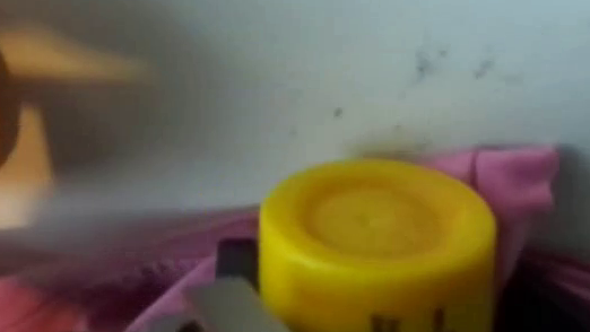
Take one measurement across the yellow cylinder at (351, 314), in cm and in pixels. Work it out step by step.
Physical size ≈ 3.5 cm
Edge pixels: (271, 313), (494, 317)
Size in pixels = √((494 - 271)² + (317 - 313)²) = 223 px
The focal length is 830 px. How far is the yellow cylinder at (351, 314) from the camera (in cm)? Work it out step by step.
Depth = focal length · physical size / size in pixels = 830 · 3.5 / 223 = 13.0 cm
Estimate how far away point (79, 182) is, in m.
0.168
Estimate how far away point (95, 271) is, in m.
0.178
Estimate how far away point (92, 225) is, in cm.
17.6
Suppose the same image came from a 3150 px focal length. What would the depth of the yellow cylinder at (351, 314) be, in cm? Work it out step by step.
Depth = focal length · physical size / size in pixels = 3150 · 3.5 / 223 = 49.4 cm
